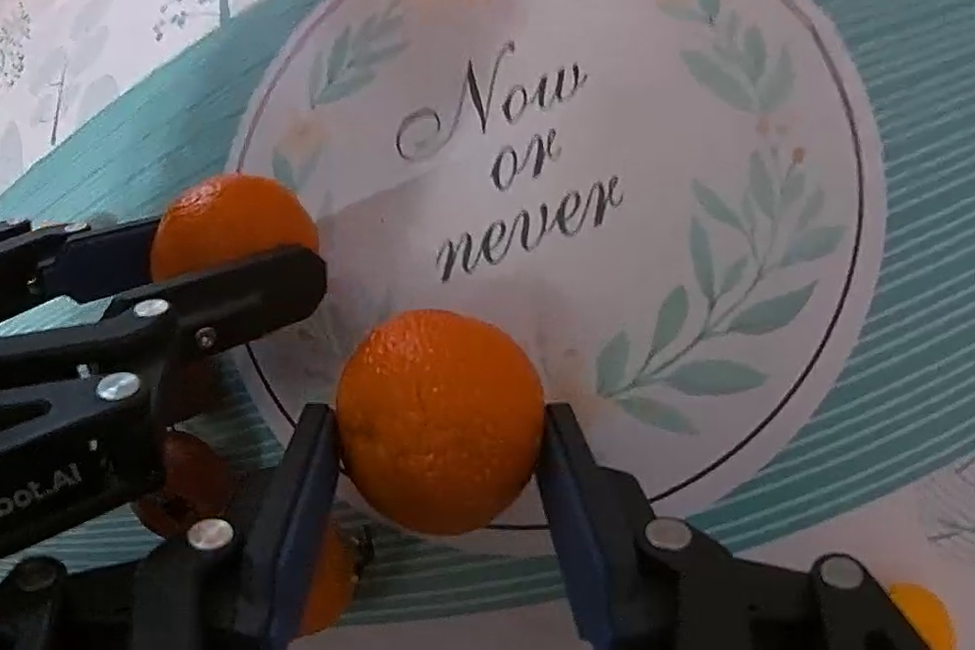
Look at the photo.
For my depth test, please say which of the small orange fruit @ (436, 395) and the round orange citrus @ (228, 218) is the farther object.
The round orange citrus.
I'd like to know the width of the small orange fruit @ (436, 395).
3.8 cm.
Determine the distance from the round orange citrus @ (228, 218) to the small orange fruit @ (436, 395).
7.3 cm.
